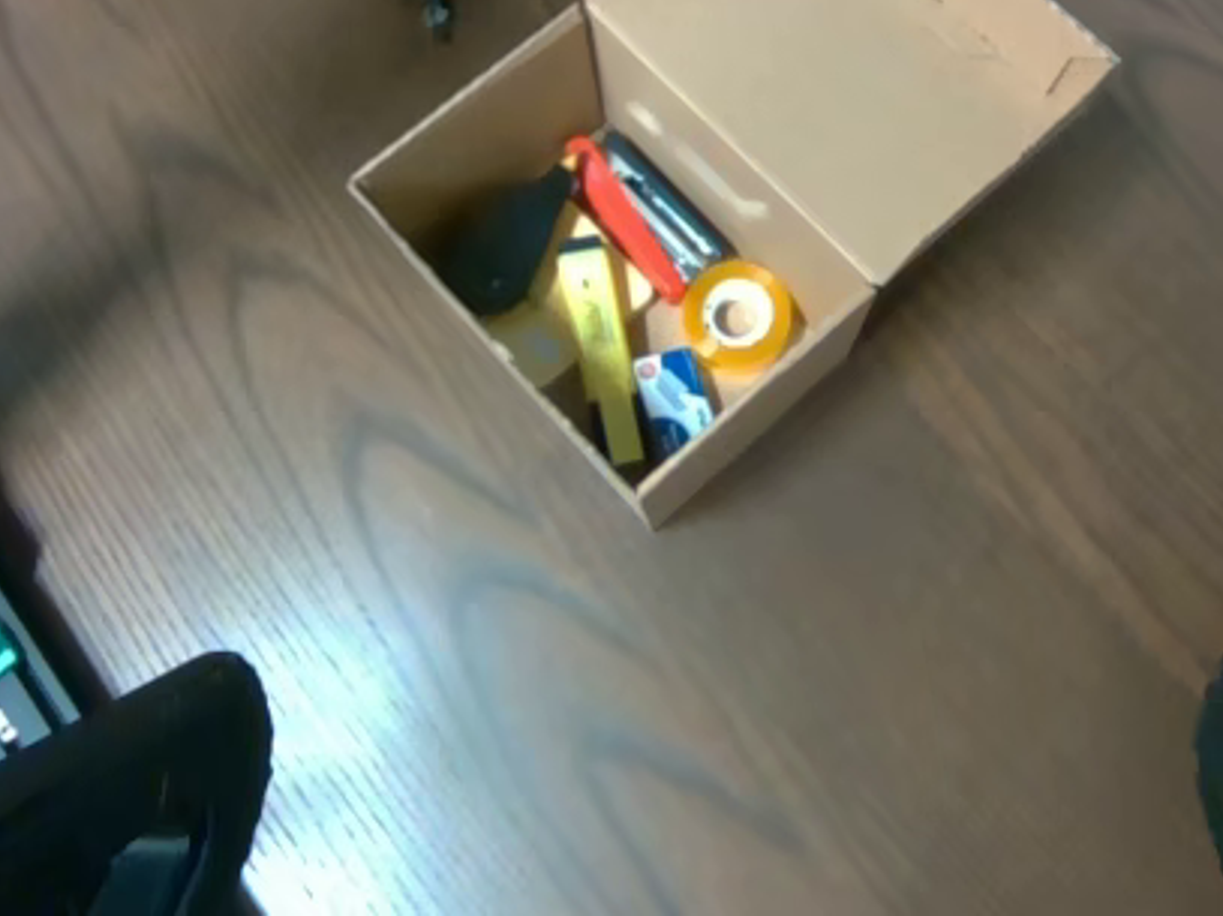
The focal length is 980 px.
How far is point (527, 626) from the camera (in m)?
0.467
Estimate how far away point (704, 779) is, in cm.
44.8
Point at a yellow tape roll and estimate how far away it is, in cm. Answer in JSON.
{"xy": [737, 310], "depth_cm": 50.0}
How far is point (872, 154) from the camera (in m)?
0.427
